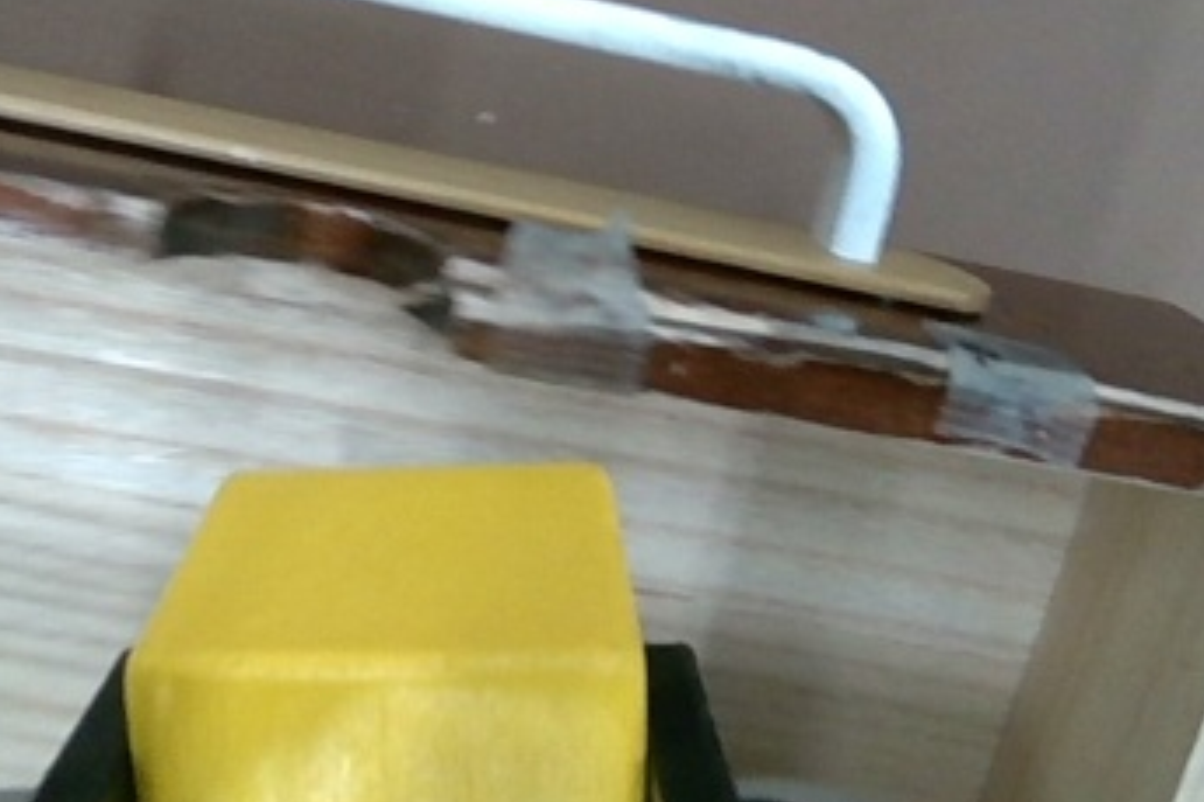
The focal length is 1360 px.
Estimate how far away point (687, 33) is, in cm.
20.2
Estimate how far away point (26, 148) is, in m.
0.178
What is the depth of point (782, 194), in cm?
36.6
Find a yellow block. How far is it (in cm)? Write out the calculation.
Location: (390, 702)
Endpoints: (138, 758), (642, 758)
Span in the image = 642 − 138 = 504 px
True span ≈ 4.8 cm
Distance from the camera = focal length × true span ÷ span in the image = 1360 × 4.8 ÷ 504 = 13.0 cm
